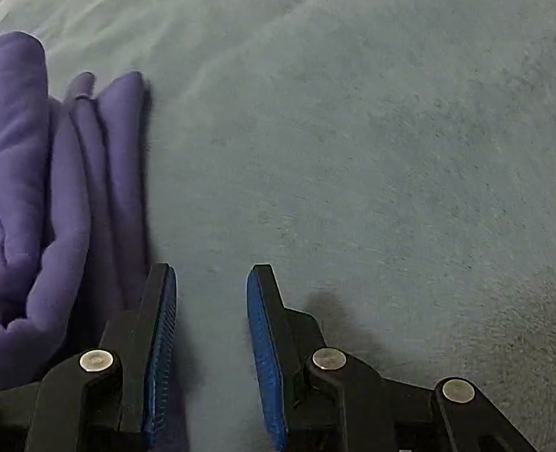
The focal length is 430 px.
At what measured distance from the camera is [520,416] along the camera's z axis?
122mm

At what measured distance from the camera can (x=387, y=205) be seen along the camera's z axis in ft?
0.568

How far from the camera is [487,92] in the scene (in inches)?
6.71

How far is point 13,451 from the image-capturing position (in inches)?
2.74

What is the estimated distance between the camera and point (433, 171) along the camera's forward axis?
17.0 centimetres

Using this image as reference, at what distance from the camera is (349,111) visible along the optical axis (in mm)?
197

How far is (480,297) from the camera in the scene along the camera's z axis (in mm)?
144

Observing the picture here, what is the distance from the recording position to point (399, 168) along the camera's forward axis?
177 millimetres

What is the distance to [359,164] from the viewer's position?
18.6 cm
